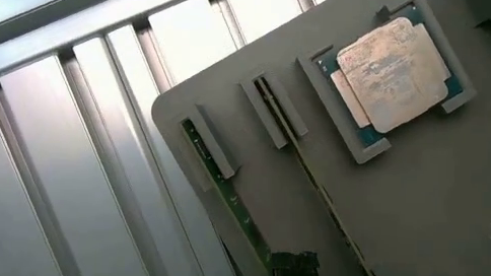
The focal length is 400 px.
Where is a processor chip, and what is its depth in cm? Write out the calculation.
Pixel: (396, 71)
Edges: (372, 30), (418, 114)
Apparent size = sqrt((418 - 372)^2 + (114 - 30)^2) = 96 px
Physical size: about 4.3 cm
Depth = focal length * physical size / apparent size = 400 * 4.3 / 96 = 17.9 cm
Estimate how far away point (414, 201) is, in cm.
19.5
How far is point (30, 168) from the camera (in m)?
0.200
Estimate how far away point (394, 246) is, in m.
0.195
